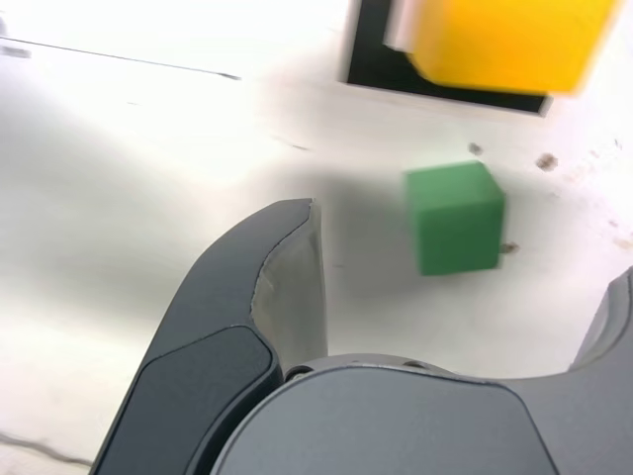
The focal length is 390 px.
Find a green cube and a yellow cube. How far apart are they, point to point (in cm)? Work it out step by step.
Green cube: at (455, 219), depth ≈ 17.7 cm
Yellow cube: at (504, 41), depth ≈ 9.3 cm
Gap across the image ≈ 4.3 cm
Depth gap = 17.7 - 9.3 = 8.4 cm
Distance = √(gap across the image² + depth gap²) = √(4.3² + 8.4²) = 9.4 cm
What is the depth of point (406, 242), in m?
0.229
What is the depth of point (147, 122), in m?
0.195
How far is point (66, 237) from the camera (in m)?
0.241
